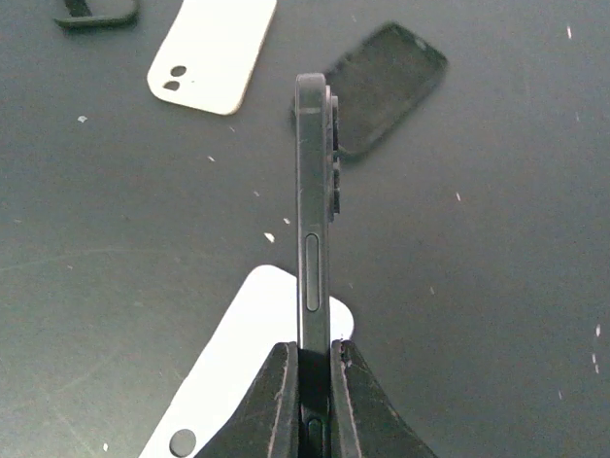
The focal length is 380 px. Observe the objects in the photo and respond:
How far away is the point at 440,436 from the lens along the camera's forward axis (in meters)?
0.235

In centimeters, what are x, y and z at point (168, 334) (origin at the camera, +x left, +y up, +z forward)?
(8.8, -6.8, 24.4)

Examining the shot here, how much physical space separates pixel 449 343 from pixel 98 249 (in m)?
0.250

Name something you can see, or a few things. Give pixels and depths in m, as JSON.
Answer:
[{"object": "slab-shaped smartphone", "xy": [313, 219], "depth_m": 0.090}]

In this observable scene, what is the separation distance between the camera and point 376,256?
277 millimetres

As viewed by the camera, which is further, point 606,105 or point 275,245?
point 606,105

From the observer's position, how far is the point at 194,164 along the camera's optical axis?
0.293 meters

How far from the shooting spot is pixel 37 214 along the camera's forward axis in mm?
268

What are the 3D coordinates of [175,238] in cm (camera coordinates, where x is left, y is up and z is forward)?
(9.2, -0.7, 26.9)

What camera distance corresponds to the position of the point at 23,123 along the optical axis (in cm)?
29.5

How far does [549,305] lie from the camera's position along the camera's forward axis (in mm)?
274

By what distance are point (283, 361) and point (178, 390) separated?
18.3 cm

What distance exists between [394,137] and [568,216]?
15.3 cm

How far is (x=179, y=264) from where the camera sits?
26.2cm

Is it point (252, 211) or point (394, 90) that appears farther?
point (394, 90)

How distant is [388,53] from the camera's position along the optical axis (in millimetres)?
349

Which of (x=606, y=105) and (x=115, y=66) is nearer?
(x=115, y=66)

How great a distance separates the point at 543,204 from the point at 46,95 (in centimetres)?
41.5
